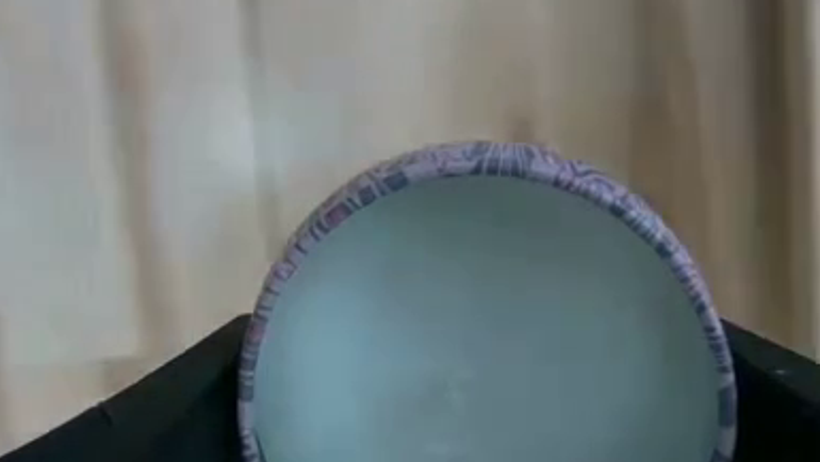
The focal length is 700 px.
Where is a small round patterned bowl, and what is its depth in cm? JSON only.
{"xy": [488, 388], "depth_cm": 9.0}
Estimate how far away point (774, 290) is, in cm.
23.6
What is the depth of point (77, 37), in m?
0.21
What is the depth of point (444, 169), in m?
0.08
